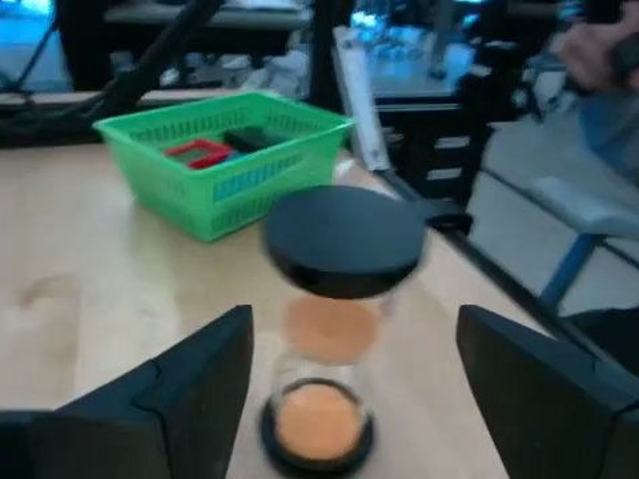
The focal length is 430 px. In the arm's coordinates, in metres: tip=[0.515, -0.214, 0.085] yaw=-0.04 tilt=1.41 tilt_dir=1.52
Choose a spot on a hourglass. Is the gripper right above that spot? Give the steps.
Hourglass: pixel (337, 326)
Going straight down, the gripper lands at: (353, 319)
Offset right in the picture ≈ -0.002 m
Offset up in the picture ≈ 0.009 m
Picture right, in the arm's axes = (cos(yaw), sin(yaw)) = (cos(-0.04), sin(-0.04)) = (0.999, -0.040)
Picture up, in the arm's axes = (-sin(yaw), cos(yaw)) = (0.040, 0.999)
Move = offset right × picture right + offset up × picture up = -0.002 × (0.999, -0.040) + 0.009 × (0.040, 0.999) = (-0.002, 0.009) m
Goal = tip + move = (0.515, -0.214) + (-0.002, 0.009) = (0.513, -0.205) m
Length of the move = √((-0.002)² + 0.009²) = 0.009 m
Lined up (within 0.02 m)? 0.009 < 0.02, so yes
